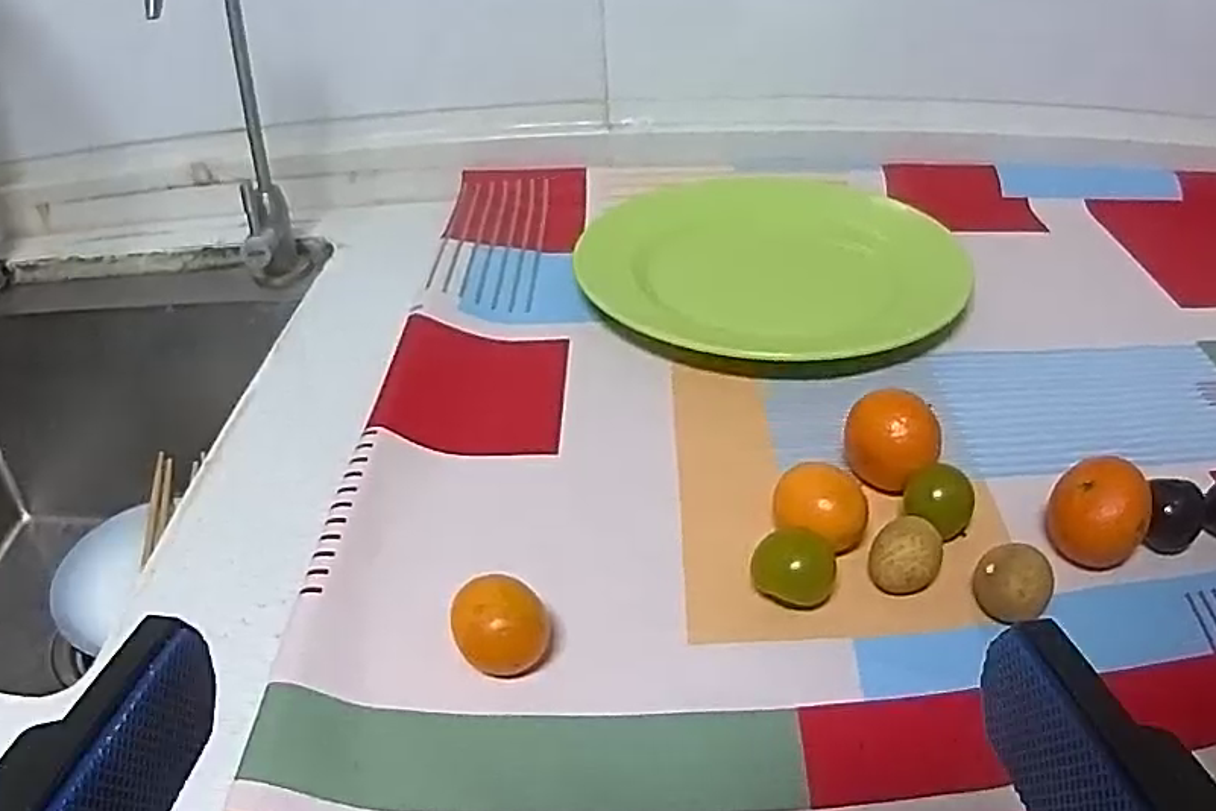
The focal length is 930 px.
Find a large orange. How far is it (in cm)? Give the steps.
Pixel: (891, 435)
Endpoints: (857, 400), (918, 470)
Size in the image = √((918 - 857)² + (470 - 400)²) = 93 px
Real size ≈ 3.6 cm
Distance = focal length · real size / size in the image = 930 · 3.6 / 93 = 36.0 cm
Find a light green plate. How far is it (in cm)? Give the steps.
Pixel: (764, 271)
Endpoints: (574, 258), (972, 279)
Size in the image = √((972 - 574)² + (279 - 258)²) = 399 px
Real size ≈ 21.5 cm
Distance = focal length · real size / size in the image = 930 · 21.5 / 399 = 50.1 cm
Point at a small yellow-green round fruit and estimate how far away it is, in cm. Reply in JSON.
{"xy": [1008, 579], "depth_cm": 28.4}
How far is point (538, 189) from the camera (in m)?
0.61
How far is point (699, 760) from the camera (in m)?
0.26
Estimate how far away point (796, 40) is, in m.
0.59
